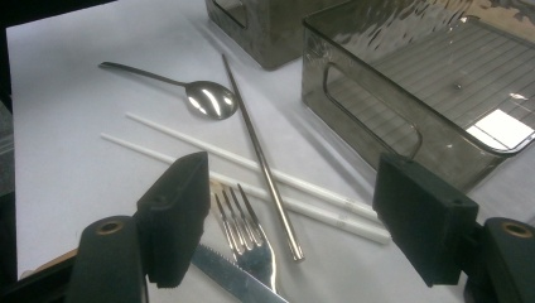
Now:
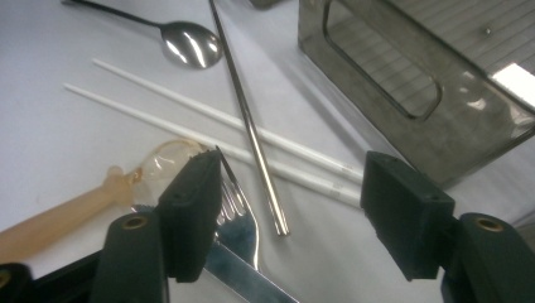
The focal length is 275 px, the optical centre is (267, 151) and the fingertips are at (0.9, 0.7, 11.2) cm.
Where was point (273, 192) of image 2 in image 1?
[286, 222]
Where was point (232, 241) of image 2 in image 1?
[253, 268]
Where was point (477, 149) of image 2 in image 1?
[456, 182]
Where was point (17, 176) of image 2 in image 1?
[58, 213]
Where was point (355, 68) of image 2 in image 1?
[351, 118]
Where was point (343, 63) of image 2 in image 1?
[341, 114]
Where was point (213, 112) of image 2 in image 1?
[232, 156]
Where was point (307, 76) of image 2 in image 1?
[310, 125]
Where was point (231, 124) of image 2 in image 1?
[248, 166]
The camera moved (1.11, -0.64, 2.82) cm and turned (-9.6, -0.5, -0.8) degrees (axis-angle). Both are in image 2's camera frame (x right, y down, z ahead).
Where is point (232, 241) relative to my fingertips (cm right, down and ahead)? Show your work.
Match in image 1: (253, 268)
Lens distortion: small
Without the rotation = (253, 268) rotated by (9.6, 0.5, 0.8) degrees = (255, 217)
Disparity in y = 217 - 241 = -24 px
Pixels from centre = 217 - 151 = 66 px
Depth = (focal length * move down - pixels from centre * move ahead) / disparity = (275 * (-0.64) - 66 * 2.82) / (-24) = (-176 - 186.12) / (-24) = -362.12 / (-24) = 15.1 cm
Right of the camera = (x - centre x) * depth / focal length = (232 - 267) * 15.1 / 275 = -1.9 cm
Down from the camera = (y - centre y) * depth / focal length = (241 - 151) * 15.1 / 275 = 4.9 cm
From the fingertips = (right, down, depth) - fingertips = (-1.9, 4.9, 15.1) - (0.9, 0.7, 11.2) = (-2.8, 4.2, 3.9) cm
Between the fingers? no
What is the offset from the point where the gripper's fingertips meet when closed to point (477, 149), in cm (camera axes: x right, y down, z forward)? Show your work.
Match in image 1: (456, 182)
Lens distortion: small
Without the rotation = (456, 182) rotated by (9.6, 0.5, 0.8) degrees = (458, 138)
Disparity in x = 458 - 477 = -19 px
Pixels from centre = 458 - 267 = 191 px
Depth = (focal length * move right - pixels from centre * move ahead) / disparity = (275 * 1.11 - 191 * 2.82) / (-19) = (305.25 - 538.62) / (-19) = -233.37 / (-19) = 12.3 cm
Right of the camera = (x - centre x) * depth / focal length = (477 - 267) * 12.3 / 275 = 9.4 cm
Down from the camera = (y - centre y) * depth / focal length = (149 - 151) * 12.3 / 275 = -0.1 cm
From the fingertips = (right, down, depth) - fingertips = (9.4, -0.1, 12.3) - (0.9, 0.7, 11.2) = (8.5, -0.8, 1.1) cm
Between the fingers? no
